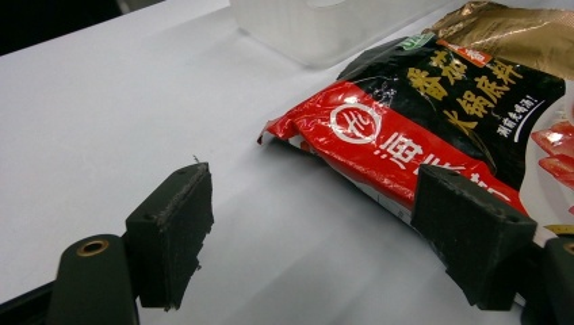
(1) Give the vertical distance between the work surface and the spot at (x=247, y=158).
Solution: It's 0 millimetres up.
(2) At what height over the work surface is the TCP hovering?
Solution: The tips are 44 millimetres up.
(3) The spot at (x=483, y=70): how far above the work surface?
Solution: It's 31 millimetres up.
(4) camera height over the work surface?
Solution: It's 136 millimetres up.
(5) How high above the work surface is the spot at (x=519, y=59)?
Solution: It's 29 millimetres up.
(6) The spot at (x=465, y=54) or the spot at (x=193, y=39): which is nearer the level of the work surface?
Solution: The spot at (x=193, y=39) is lower.
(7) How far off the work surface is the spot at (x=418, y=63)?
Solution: It's 38 millimetres up.
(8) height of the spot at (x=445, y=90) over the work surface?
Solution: Its height is 32 millimetres.
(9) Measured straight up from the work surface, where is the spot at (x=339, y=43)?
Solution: It's 26 millimetres up.
